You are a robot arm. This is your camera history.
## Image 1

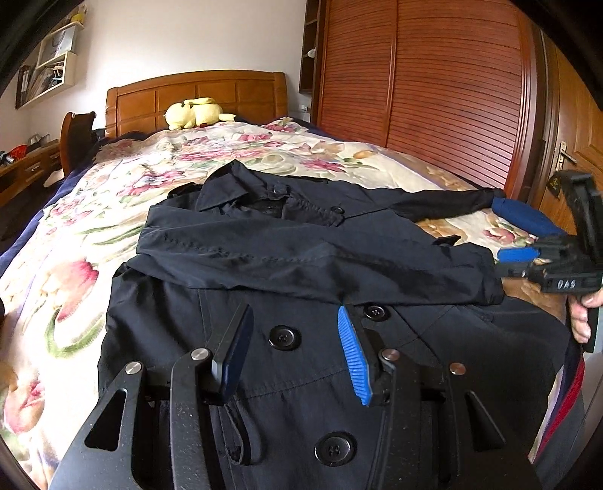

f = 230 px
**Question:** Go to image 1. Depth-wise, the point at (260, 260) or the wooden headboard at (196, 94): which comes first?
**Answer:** point at (260, 260)

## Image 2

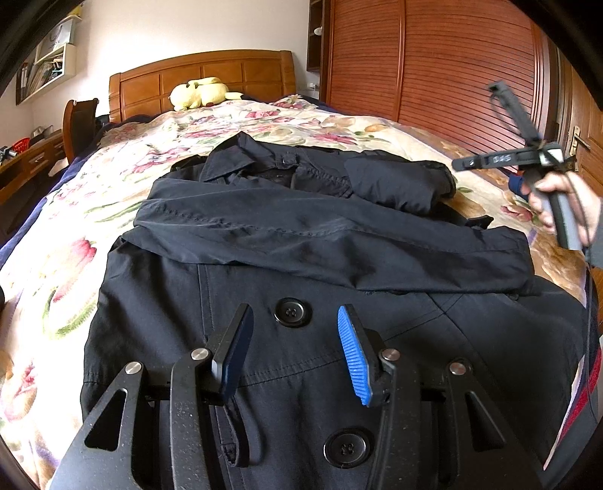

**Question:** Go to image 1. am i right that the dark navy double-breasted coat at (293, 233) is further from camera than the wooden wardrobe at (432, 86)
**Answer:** No

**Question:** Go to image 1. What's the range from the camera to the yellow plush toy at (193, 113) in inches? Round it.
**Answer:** 45

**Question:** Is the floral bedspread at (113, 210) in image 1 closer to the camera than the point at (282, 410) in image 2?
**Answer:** No

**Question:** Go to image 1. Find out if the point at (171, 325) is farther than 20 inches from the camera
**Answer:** No

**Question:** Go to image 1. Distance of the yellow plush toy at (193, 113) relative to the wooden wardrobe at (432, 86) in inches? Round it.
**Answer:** 51

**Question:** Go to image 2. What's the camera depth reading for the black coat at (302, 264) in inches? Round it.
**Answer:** 8

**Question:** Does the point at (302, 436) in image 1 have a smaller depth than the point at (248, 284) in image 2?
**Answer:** Yes

